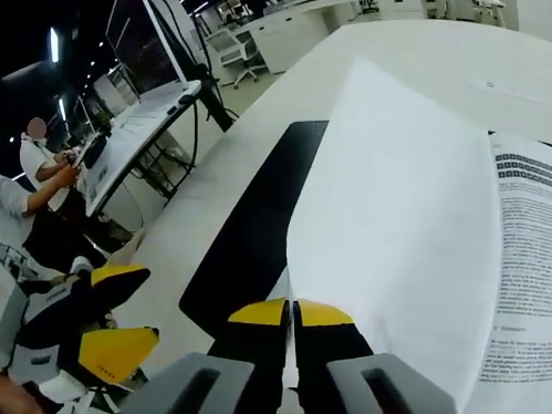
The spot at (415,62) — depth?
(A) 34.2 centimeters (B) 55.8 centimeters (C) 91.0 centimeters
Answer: (A)
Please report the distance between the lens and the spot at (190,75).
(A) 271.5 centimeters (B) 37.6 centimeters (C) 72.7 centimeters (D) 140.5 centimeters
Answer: (B)
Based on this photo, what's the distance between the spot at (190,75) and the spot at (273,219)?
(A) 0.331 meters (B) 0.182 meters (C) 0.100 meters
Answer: (A)
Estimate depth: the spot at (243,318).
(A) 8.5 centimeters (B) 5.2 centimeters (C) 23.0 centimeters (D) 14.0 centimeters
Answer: (A)
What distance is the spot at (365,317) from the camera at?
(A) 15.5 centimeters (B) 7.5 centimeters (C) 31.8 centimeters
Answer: (A)
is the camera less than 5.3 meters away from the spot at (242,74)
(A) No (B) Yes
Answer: (B)
